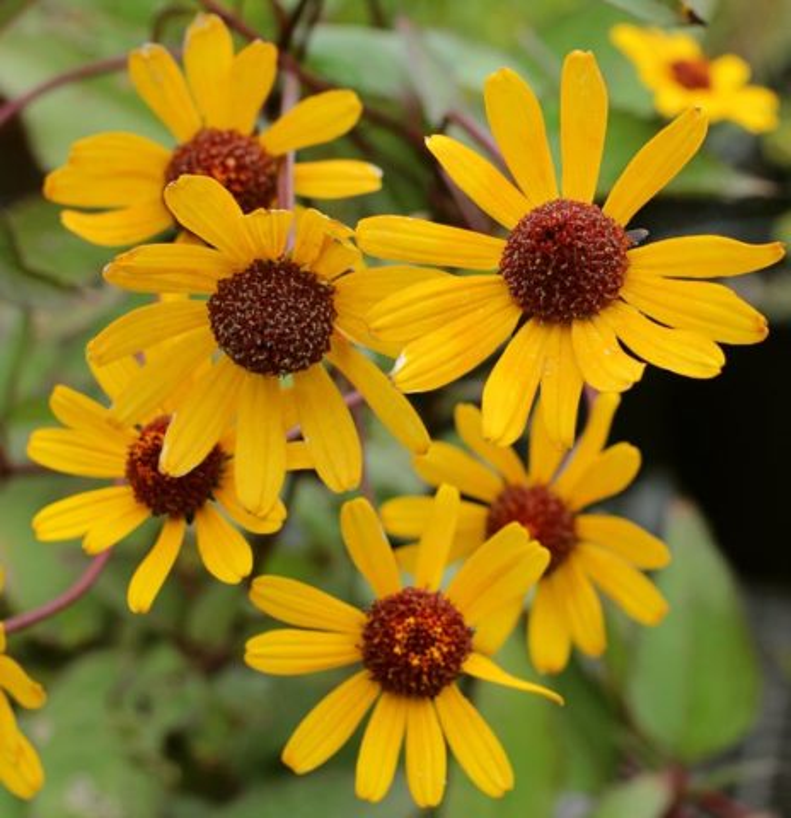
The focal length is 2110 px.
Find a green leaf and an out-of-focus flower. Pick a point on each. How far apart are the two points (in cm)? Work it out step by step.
Green leaf: at (694, 651), depth ≈ 38.8 cm
Out-of-focus flower: at (205, 140), depth ≈ 28.8 cm
Offset across the image ≈ 11.5 cm
Depth offset = 38.8 - 28.8 = 10.0 cm
Distance = sqrt(offset across the image^2 + depth offset^2) = sqrt(11.5^2 + 10.0^2) = 15.2 cm
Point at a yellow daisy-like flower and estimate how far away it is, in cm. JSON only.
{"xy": [561, 266], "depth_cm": 26.1}
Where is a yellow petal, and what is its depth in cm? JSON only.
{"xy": [703, 258], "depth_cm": 25.6}
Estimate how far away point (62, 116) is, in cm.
36.7
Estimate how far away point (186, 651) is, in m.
0.352
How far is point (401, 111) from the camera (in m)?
0.338
